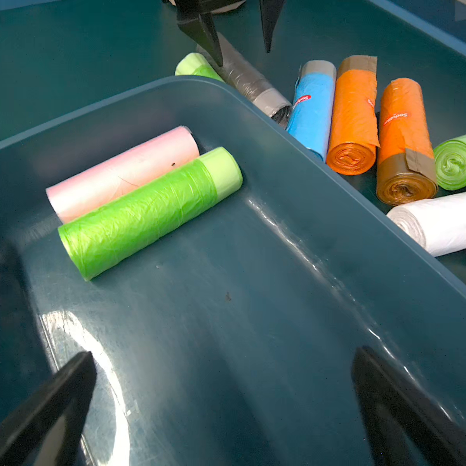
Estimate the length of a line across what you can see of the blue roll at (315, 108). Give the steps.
Physical size ~ 4.2 cm
Endpoints: (293, 106), (332, 111)
Apparent size = sqrt((332 - 293)**2 + (111 - 106)**2) = 39 px
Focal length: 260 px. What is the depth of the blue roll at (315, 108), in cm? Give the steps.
Distance = focal length * physical size / apparent size = 260 * 4.2 / 39 = 28.0 cm
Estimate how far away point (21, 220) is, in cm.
21.3
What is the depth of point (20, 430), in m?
0.063
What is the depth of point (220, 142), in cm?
25.6
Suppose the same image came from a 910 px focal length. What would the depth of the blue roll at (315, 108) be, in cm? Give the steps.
Distance = focal length * physical size / apparent size = 910 * 4.2 / 39 = 98.0 cm
